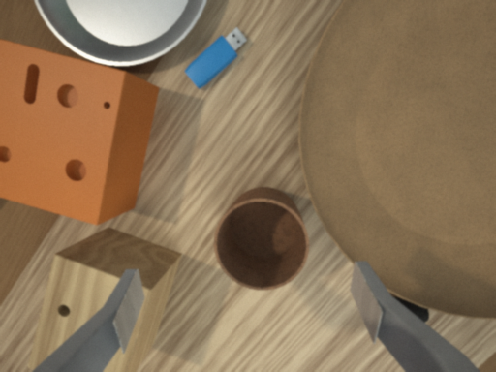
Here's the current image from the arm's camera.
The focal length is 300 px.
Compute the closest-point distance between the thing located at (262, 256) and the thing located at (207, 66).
87 mm.
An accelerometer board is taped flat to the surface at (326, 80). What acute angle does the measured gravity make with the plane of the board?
58 deg.
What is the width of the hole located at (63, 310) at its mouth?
9 mm.
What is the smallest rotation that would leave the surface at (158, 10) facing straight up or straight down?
0 deg.
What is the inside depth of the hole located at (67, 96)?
5 mm.
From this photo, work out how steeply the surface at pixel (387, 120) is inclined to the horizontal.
0 deg.
